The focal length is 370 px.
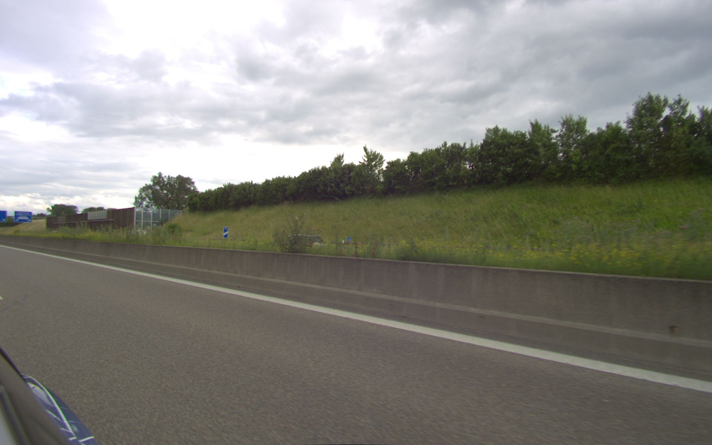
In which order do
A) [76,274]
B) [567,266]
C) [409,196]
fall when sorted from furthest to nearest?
[409,196], [76,274], [567,266]

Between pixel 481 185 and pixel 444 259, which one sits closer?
pixel 444 259

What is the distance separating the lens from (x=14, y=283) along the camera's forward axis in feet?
33.3

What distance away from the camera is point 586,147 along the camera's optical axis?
35.4 metres

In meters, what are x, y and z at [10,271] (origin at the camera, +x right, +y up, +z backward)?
(-12.24, -1.77, -13.33)

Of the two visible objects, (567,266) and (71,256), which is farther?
(71,256)

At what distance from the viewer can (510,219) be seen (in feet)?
108

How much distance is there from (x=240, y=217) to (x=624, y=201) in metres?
56.4

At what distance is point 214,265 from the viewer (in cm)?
1032

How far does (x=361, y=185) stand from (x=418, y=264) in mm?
47920

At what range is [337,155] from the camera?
5822cm

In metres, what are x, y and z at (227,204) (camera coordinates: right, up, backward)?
(-25.56, 3.42, -77.13)

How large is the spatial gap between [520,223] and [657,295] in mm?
30149

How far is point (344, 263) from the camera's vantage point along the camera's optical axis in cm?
717

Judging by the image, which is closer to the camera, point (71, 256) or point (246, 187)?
point (71, 256)

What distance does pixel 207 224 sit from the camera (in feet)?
236

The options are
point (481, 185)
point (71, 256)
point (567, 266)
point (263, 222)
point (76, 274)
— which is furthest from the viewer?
point (263, 222)

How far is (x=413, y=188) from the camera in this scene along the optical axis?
157ft

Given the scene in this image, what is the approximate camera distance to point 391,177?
48645 millimetres

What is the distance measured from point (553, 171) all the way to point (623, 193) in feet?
24.3

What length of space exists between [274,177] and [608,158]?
50584mm

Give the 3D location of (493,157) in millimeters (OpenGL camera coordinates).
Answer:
(15777, 6823, -40942)

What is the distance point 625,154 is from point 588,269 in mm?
34982
